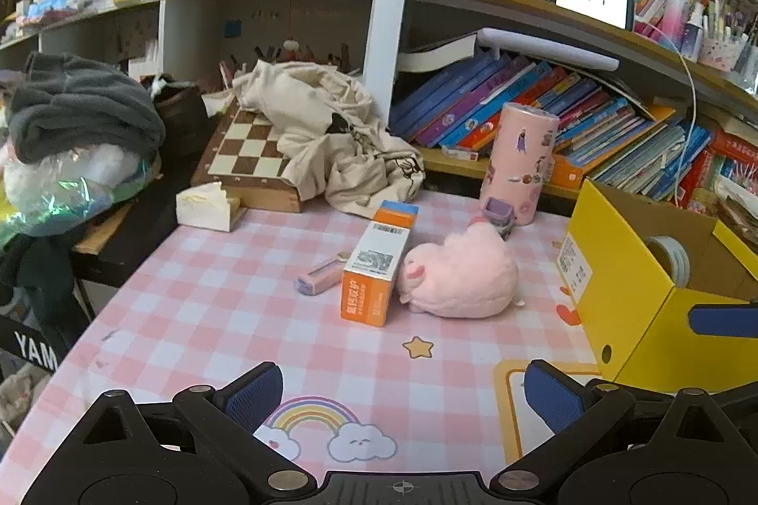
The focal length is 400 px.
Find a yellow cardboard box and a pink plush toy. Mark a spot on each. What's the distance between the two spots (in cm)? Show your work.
Yellow cardboard box: pixel (636, 307), depth ≈ 28.6 cm
Pink plush toy: pixel (459, 275), depth ≈ 32.7 cm
Difference across the image ≈ 14.9 cm
Depth difference = 32.7 - 28.6 = 4.1 cm
Straight-line distance = √(difference across the image² + depth difference²) = √(14.9² + 4.1²) = 15.5 cm
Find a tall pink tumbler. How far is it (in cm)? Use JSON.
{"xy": [520, 165], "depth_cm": 50.0}
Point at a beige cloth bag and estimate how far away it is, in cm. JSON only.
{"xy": [330, 138], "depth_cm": 46.1}
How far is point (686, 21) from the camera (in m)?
0.44
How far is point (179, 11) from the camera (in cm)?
52.4
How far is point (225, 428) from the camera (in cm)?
7.2
